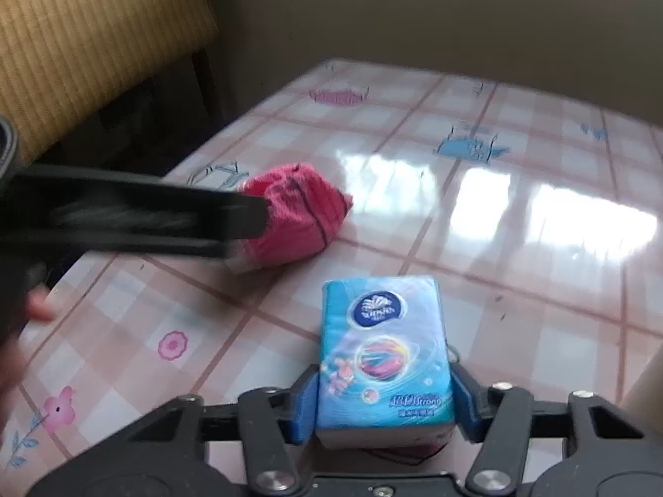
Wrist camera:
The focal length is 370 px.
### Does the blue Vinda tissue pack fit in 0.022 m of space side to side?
nope

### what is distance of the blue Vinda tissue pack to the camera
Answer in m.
Somewhere near 0.12 m.

